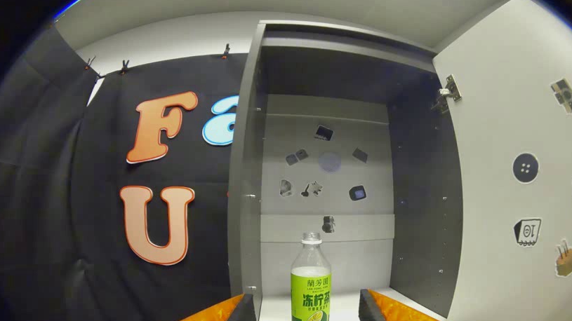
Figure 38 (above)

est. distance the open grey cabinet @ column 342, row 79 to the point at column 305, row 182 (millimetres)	305
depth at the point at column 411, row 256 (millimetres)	407
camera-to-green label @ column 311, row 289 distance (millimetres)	262
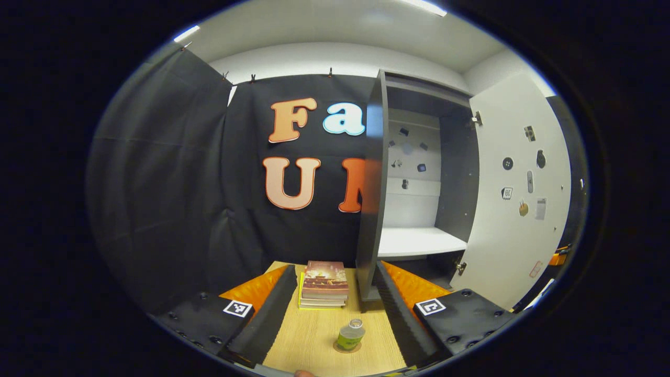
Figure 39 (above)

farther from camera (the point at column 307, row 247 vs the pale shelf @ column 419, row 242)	point at column 307, row 247
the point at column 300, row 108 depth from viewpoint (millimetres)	874
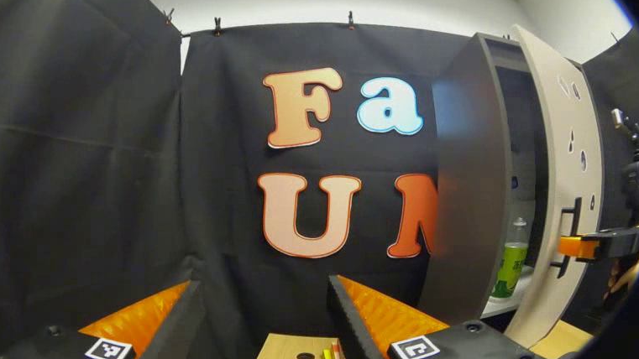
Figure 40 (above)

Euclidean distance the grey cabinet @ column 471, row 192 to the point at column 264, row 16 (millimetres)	1234
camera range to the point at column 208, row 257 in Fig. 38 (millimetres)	643
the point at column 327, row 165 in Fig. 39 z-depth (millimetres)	879
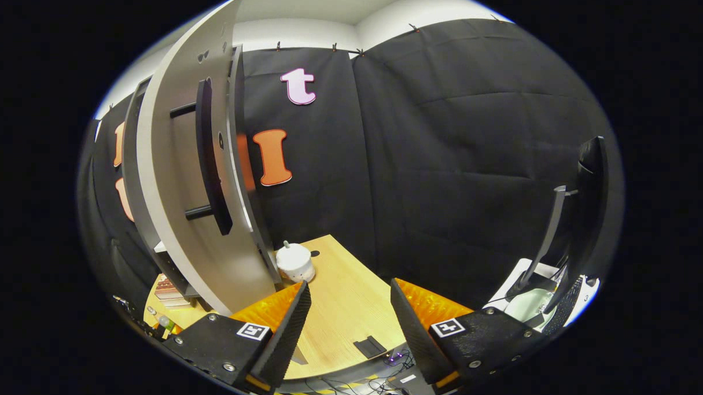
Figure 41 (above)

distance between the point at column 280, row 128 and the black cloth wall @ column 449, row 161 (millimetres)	254
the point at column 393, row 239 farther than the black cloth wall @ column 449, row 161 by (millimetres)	121
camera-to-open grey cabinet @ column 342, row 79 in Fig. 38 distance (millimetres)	500
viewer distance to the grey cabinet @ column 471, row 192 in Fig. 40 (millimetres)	535
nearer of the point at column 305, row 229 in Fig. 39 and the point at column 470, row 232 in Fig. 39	point at column 470, row 232 in Fig. 39
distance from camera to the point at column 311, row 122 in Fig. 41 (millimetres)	277
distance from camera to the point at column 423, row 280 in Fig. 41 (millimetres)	300
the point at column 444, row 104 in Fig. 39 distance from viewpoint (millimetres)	461
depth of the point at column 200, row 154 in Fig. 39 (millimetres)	656
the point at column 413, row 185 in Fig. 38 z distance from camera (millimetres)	456
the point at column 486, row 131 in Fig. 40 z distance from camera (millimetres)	462
